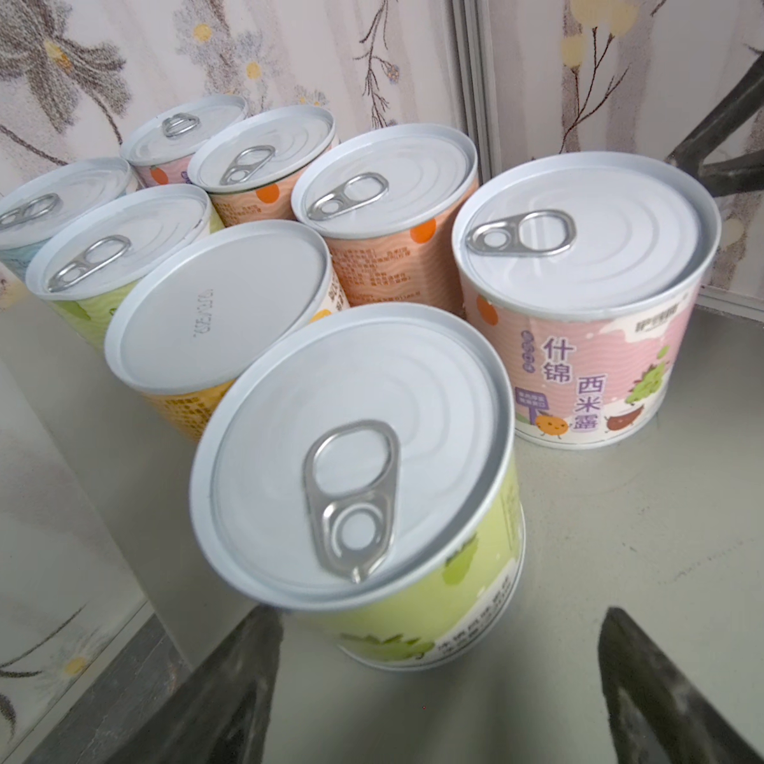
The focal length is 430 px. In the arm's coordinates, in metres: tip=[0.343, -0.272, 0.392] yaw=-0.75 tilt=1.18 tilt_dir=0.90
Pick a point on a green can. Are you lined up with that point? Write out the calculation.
Green can: at (361, 475)
Going straight down, the gripper lands at: (434, 623)
Error right in the picture ≈ -0.010 m
Error up in the picture ≈ 0.021 m
Picture right, in the arm's axes = (cos(yaw), sin(yaw)) = (cos(-0.75), sin(-0.75)) = (0.732, -0.682)
Picture up, in the arm's axes = (-sin(yaw), cos(yaw)) = (0.682, 0.732)
Move = error right × picture right + error up × picture up = -0.010 × (0.732, -0.682) + 0.021 × (0.682, 0.732) = (0.007, 0.022) m
New position = tip + move = (0.343, -0.272) + (0.007, 0.022) = (0.350, -0.250) m
Length of the move = √(0.007² + 0.022²) = 0.023 m
Lined up (within 0.02 m)? 0.023 ≥ 0.02, so no
